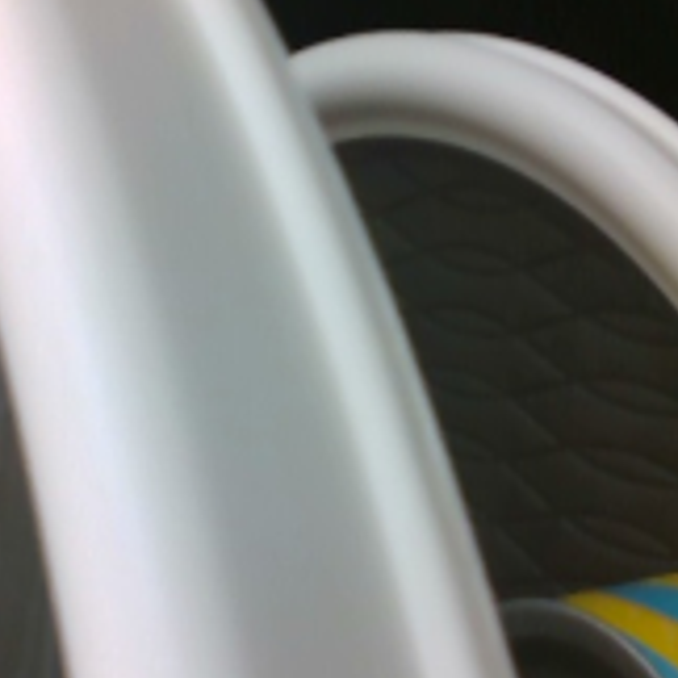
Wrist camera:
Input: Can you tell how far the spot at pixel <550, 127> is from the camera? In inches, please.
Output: Around 8.8 inches.
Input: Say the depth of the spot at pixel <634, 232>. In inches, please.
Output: Around 8.4 inches.
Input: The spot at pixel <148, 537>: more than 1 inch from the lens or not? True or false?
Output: True.
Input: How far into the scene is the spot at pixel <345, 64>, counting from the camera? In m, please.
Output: Around 0.256 metres.
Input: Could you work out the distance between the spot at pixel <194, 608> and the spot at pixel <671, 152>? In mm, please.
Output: Around 176 millimetres.
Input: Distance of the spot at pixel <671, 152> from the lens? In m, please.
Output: Around 0.216 metres.
